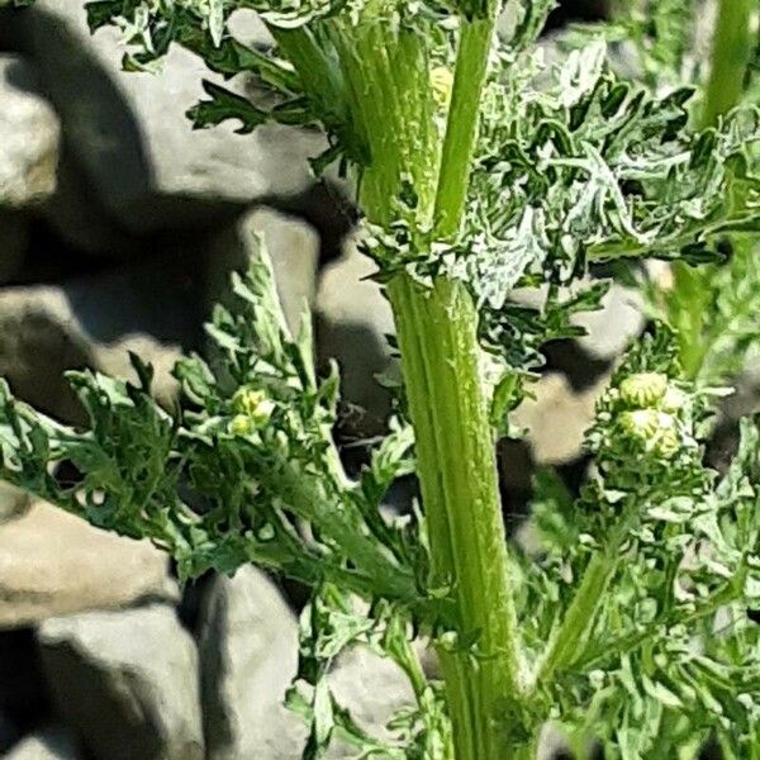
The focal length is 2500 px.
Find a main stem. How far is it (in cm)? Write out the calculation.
Pixel: (460, 450)
Edges: (465, 24), (480, 759)
Size in pixels = √((480 - 465)² + (759 - 24)²) = 735 px
True size ≈ 8.6 cm
Depth = focal length · true size / size in pixels = 2500 · 8.6 / 735 = 29.3 cm
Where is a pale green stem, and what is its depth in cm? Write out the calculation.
Pixel: (461, 123)
Edges: (443, 237), (479, 19)
Size in pixels = √((479 - 443)² + (237 - 19)²) = 221 px
True size ≈ 2.4 cm
Depth = focal length · true size / size in pixels = 2500 · 2.4 / 221 = 27.1 cm
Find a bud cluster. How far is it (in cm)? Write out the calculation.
Pixel: (652, 412)
Edges: (635, 374), (671, 454)
Size in pixels = √((671 - 635)² + (454 - 374)²) = 88 px
True size ≈ 1.0 cm
Depth = focal length · true size / size in pixels = 2500 · 1.0 / 88 = 28.4 cm
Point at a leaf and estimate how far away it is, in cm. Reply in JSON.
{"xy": [226, 110], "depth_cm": 28.7}
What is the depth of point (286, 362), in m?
0.327
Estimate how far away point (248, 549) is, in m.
0.299
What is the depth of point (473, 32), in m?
0.267
